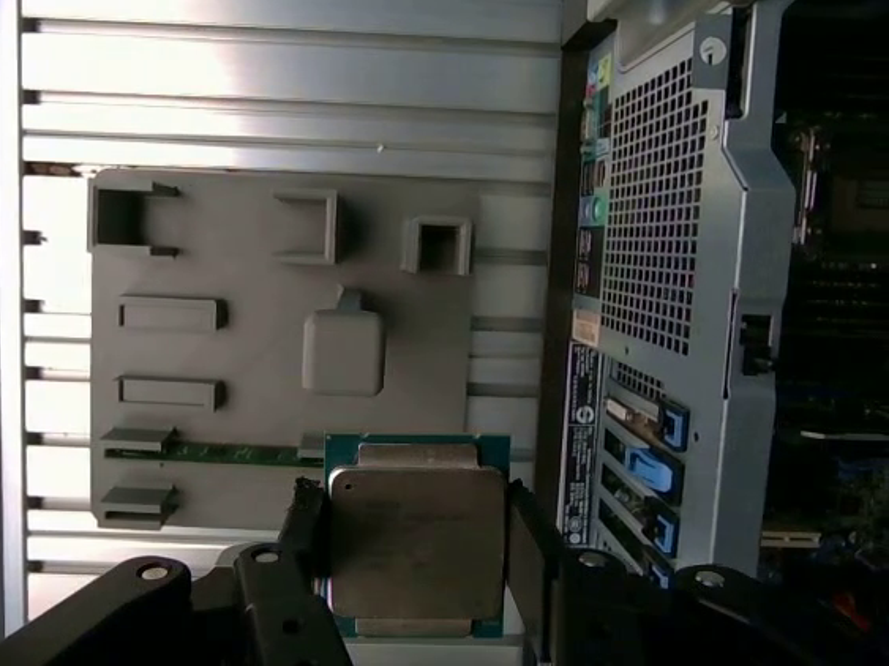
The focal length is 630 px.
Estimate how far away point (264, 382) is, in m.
0.36
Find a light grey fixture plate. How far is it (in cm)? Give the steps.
Position in the image: (199, 325)
Edges: (92, 347), (466, 354)
Span in the image = sqrt((466 - 92)^2 + (354 - 347)^2) = 374 px
Actual span: about 21.6 cm
Depth = focal length * actual span / span in the image = 630 * 21.6 / 374 = 36.4 cm
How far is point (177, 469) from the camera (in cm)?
36.6
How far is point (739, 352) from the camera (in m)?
0.20
